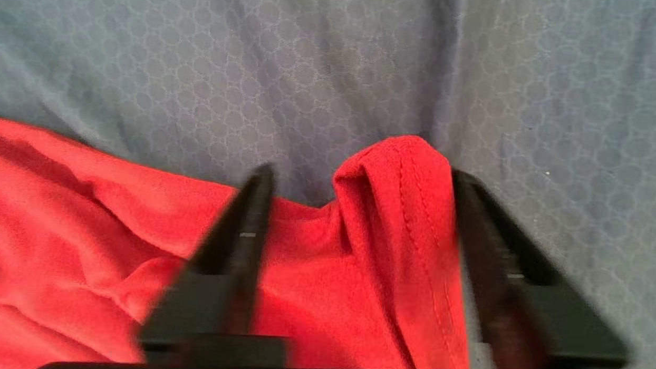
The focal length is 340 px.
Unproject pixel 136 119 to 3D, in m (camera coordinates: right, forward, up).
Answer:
(-0.078, 0.140, 0.026)

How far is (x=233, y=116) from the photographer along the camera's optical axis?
134 mm

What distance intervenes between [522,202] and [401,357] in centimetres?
6.8

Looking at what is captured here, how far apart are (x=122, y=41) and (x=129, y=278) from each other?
9.3cm

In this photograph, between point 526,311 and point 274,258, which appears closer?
point 526,311

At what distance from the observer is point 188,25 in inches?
5.21

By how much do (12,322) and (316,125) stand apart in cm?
13.3

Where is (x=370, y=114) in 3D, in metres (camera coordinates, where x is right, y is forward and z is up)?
(0.016, 0.125, 0.026)

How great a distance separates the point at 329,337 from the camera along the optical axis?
0.336 ft

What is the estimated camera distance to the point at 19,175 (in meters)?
0.121

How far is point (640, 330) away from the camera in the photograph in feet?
0.389

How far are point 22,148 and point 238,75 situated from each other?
0.090 metres

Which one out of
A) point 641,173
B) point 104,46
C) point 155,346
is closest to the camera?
point 155,346

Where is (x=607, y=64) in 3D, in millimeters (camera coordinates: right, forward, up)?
(92, 110, 40)

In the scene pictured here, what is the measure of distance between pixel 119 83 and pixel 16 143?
0.046 metres

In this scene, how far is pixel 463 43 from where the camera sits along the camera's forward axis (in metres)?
0.117

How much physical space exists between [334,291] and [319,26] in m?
0.094

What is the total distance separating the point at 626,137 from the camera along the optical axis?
109mm

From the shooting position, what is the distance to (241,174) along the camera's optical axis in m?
0.138

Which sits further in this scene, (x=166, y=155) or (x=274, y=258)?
(x=166, y=155)

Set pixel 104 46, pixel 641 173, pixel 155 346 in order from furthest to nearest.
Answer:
pixel 104 46, pixel 641 173, pixel 155 346

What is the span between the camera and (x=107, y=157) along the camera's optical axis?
119 millimetres

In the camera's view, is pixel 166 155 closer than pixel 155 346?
No
